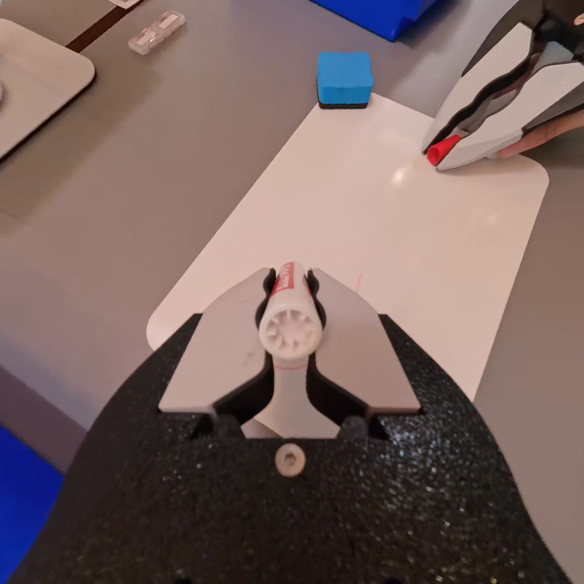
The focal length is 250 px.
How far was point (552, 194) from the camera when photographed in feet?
0.738

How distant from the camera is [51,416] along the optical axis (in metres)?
0.166

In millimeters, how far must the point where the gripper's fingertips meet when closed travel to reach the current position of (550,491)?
218

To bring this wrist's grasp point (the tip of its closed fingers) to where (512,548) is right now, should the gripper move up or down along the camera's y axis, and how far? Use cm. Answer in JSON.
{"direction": "down", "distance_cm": 5.3}

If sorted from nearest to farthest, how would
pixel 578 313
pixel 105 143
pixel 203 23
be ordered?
1. pixel 578 313
2. pixel 105 143
3. pixel 203 23

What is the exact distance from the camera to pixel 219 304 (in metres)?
0.099

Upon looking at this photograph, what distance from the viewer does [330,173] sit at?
0.228 metres

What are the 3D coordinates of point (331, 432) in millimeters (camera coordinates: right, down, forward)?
(27, 95, 165)

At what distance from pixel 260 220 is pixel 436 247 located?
15.2 cm

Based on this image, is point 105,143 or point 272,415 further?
point 105,143

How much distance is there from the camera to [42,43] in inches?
10.50

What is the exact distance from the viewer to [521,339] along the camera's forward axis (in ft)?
0.611

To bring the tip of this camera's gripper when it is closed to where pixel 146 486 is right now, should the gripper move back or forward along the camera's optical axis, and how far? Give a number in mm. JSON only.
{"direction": "back", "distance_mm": 98}

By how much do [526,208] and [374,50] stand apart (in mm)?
240

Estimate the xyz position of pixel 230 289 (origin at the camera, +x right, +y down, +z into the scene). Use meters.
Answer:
(-0.027, -0.001, 0.107)

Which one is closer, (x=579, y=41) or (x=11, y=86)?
(x=579, y=41)

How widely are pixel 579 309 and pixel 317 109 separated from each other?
0.949ft

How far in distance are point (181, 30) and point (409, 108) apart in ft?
0.903

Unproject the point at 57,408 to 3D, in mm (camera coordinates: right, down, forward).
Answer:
(-161, 80, 168)

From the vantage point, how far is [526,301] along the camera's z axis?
19.5 centimetres

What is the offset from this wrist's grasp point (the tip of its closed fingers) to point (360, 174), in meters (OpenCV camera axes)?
(0.064, -0.099, 0.085)

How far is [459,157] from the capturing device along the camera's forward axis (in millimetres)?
210

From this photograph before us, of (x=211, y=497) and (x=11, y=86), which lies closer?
(x=211, y=497)

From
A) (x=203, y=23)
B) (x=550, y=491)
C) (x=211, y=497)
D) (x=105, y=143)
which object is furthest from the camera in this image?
(x=203, y=23)

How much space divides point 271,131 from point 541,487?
34.8 centimetres

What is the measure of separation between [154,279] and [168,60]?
258 millimetres

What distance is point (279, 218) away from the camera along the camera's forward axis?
8.40 inches
